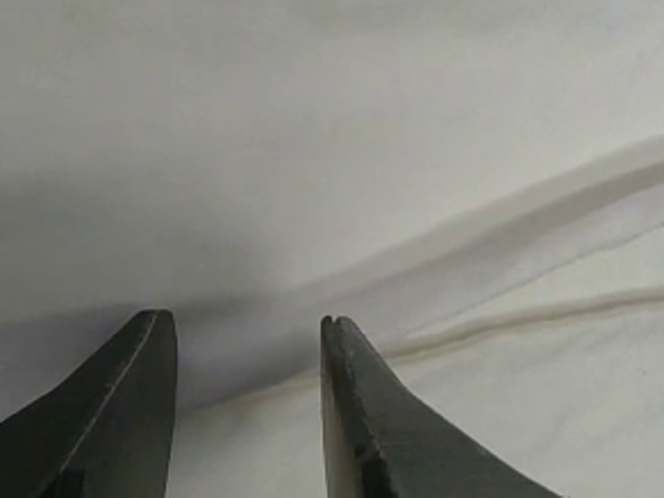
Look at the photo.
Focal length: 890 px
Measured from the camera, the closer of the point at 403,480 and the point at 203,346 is the point at 403,480.
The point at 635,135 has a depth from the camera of 209 millimeters.
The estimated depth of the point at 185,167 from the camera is 149 millimeters.
